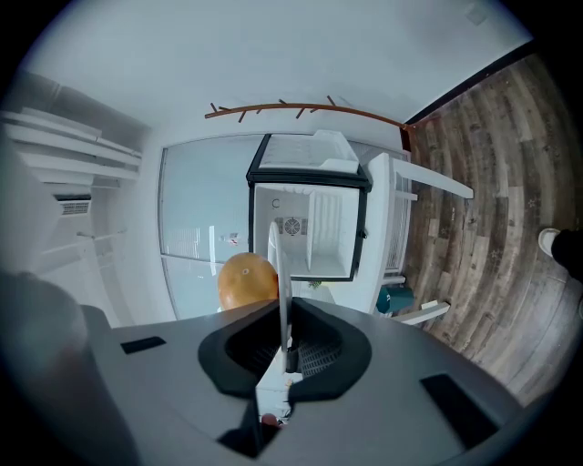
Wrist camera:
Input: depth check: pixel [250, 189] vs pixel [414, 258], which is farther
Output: pixel [414, 258]
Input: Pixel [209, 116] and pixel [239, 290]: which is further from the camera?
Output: pixel [209, 116]
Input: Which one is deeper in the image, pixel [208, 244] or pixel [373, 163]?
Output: pixel [208, 244]
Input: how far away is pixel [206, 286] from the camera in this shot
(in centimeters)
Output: 111.3 cm
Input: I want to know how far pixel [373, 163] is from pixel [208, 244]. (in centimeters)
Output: 124.8 cm
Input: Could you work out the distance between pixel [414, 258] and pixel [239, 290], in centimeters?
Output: 137.5 cm
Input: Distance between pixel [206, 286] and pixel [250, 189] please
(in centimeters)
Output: 110.0 cm
